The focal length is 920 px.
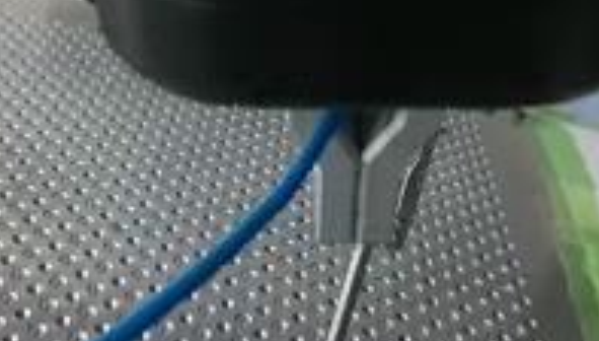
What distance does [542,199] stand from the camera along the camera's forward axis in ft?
2.268

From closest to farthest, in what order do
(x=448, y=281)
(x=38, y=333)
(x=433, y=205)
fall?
1. (x=38, y=333)
2. (x=448, y=281)
3. (x=433, y=205)

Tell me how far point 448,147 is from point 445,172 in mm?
42

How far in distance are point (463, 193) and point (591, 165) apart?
15.4cm

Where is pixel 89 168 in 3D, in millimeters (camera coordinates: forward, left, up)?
(590, 134, 1)

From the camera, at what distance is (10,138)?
0.601 meters

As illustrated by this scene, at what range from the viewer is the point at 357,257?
396 mm

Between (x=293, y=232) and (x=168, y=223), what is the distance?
79 mm

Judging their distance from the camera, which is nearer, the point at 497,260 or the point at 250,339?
the point at 250,339

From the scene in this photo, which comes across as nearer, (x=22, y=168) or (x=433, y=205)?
(x=22, y=168)

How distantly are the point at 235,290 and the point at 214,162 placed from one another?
140 mm

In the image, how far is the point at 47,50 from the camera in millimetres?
726

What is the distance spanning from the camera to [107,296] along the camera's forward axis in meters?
0.486

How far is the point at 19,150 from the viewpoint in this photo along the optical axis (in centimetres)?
59.1

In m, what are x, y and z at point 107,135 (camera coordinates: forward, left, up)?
(0.634, 0.132, 0.024)

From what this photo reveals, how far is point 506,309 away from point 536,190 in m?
0.169

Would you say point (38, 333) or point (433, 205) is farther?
point (433, 205)

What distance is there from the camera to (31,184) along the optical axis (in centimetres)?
56.2

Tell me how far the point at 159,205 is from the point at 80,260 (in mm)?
77

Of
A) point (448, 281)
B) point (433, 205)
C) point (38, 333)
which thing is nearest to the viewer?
point (38, 333)

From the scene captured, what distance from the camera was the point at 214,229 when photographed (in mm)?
562

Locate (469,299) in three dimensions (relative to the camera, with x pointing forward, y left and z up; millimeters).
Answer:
(557, -102, -78)

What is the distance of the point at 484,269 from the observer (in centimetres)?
59.0
